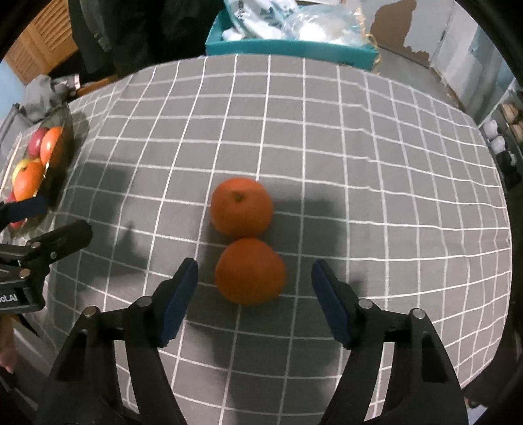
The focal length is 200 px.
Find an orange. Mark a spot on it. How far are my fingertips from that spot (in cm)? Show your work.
Where the fingertips would meet: at (254, 267), depth ≈ 12.9 cm
Orange: at (249, 273), depth ≈ 10.9 cm
Ahead = object depth - fingertip depth = 10.9 - 12.9 = -2.0 cm
Right of the fingertips ≈ -0.3 cm
Down from the fingertips ≈ -0.2 cm
Distance = sqrt(ahead^2 + right^2 + down^2) = sqrt((-2.0)^2 + (-0.3)^2 + (-0.2)^2) = 2.0 cm
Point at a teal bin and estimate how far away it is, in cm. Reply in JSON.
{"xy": [362, 58], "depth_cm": 27.1}
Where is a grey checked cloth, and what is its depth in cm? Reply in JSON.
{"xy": [382, 180], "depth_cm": 16.6}
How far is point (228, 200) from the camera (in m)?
0.127
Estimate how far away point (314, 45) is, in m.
0.267
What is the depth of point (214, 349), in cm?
12.3
